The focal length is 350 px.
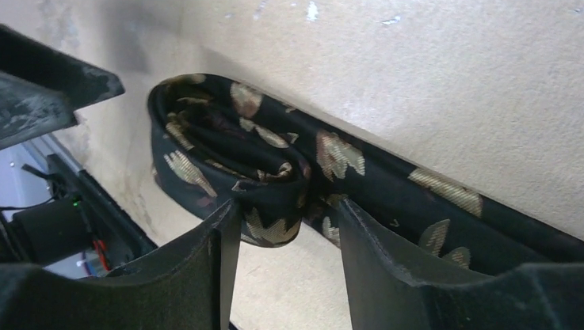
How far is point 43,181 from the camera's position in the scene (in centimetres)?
47.7

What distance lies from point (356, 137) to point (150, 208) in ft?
0.720

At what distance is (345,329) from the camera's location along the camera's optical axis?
18.8 cm

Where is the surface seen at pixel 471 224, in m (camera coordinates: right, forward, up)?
(0.062, 0.116, -0.020)

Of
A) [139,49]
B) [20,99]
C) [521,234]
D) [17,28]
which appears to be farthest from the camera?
[17,28]

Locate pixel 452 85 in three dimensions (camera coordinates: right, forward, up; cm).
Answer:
(5.6, 12.0, 2.8)

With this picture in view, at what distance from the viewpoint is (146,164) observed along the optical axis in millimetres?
283

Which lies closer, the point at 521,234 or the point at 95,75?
the point at 521,234

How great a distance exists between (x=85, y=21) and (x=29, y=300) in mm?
315

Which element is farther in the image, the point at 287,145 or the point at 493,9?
the point at 287,145

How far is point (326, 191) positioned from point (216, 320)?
74 millimetres

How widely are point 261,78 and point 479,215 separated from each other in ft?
0.383

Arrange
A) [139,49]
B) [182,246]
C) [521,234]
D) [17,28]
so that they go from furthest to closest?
1. [17,28]
2. [139,49]
3. [521,234]
4. [182,246]

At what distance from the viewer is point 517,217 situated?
0.372 ft

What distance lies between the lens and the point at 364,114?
14.5cm

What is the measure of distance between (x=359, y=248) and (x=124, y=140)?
0.847ft

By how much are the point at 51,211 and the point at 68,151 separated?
83 mm

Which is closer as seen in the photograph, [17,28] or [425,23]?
[425,23]

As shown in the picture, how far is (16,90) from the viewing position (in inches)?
5.23

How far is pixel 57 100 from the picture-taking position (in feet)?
0.454

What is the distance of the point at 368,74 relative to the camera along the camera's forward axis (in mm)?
139

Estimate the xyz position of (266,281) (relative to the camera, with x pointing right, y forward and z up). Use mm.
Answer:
(-16, 222, -76)

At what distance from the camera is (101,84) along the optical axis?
21.9cm
